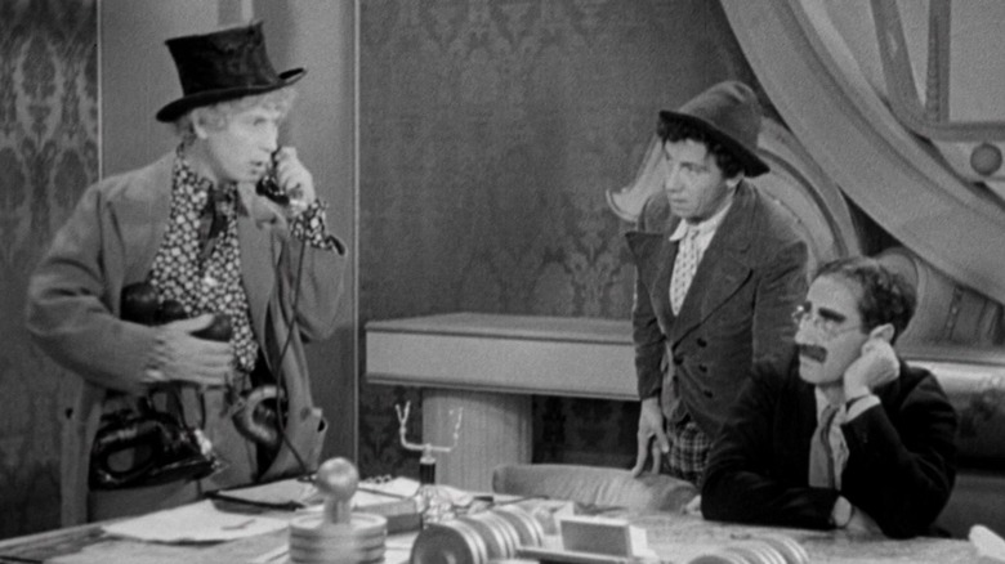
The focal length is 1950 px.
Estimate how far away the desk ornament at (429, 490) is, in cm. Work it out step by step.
Edge pixels: (406, 400), (423, 527)
True span: about 22.1 cm
Span in pixels = sqrt((423 - 406)^2 + (527 - 400)^2) = 128 px
Distance = focal length * true span / span in pixels = 1950 * 22.1 / 128 = 336.7 cm
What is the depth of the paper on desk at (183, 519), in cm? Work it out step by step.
Edge pixels: (105, 525), (289, 520)
True span: about 31.6 cm
Span in pixels = sqrt((289 - 105)^2 + (525 - 520)^2) = 184 px
Distance = focal length * true span / span in pixels = 1950 * 31.6 / 184 = 334.9 cm
